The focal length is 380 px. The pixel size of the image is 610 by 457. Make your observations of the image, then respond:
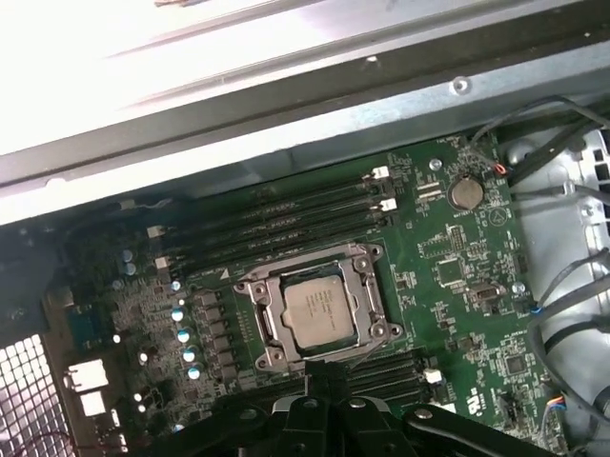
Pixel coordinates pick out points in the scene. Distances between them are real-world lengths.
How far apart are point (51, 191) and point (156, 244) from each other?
14.1 cm

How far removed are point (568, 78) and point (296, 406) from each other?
123 mm

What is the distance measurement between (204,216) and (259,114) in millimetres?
164

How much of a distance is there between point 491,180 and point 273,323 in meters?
0.18

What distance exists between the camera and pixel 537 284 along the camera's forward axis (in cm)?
27.0

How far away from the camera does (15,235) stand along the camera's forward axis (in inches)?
7.33

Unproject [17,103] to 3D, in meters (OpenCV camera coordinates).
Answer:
(-0.214, -0.097, 0.278)

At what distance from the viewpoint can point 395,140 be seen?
23.2cm

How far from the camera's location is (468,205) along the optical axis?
249 millimetres

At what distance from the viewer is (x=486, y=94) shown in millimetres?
105

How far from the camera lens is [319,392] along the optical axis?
5.10 inches

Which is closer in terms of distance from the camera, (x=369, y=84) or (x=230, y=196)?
(x=369, y=84)

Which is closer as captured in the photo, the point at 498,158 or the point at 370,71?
the point at 370,71

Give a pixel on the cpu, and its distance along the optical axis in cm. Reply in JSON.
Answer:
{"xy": [316, 312], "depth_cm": 25.2}

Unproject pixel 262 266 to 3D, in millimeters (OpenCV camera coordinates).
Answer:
(-29, 23, 259)

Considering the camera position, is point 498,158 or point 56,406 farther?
point 498,158

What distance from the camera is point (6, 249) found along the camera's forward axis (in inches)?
7.08

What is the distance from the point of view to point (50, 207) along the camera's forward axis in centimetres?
10.7
